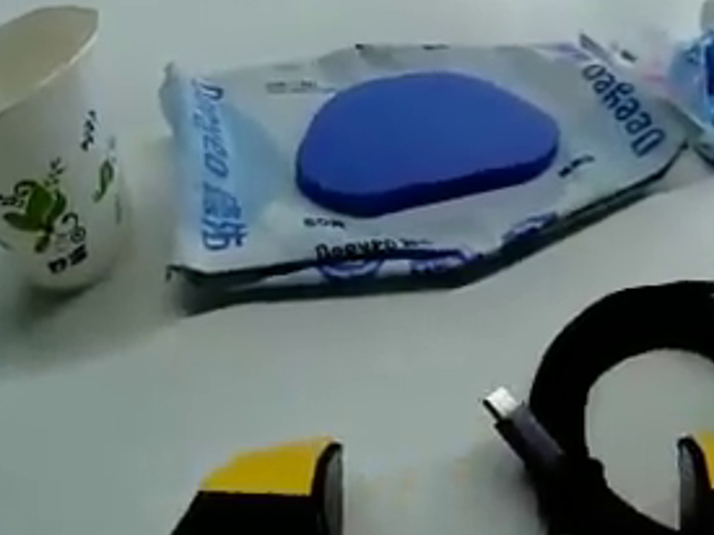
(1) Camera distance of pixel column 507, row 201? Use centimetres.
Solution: roughly 19.9 centimetres
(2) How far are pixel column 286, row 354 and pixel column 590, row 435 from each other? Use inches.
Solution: roughly 3.8 inches
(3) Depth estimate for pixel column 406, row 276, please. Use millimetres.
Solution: roughly 188 millimetres
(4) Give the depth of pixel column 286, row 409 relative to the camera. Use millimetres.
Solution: roughly 160 millimetres
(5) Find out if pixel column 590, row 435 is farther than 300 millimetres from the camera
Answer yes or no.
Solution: no
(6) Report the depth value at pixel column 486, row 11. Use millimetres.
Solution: roughly 312 millimetres
